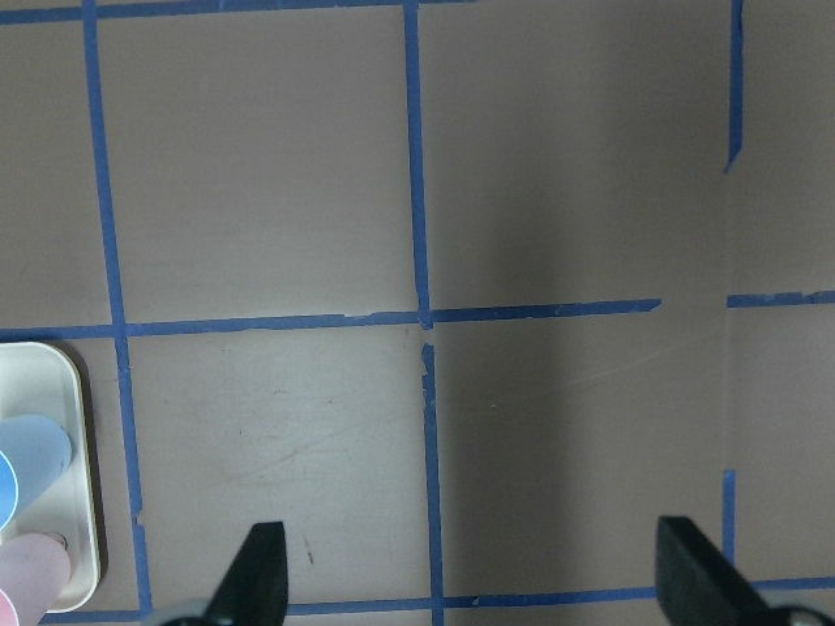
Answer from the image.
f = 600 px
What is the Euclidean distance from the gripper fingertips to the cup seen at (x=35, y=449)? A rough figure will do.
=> around 0.40 meters
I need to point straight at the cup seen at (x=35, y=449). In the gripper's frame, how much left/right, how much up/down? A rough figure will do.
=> 0.29 meters to the left, then 0.07 meters down
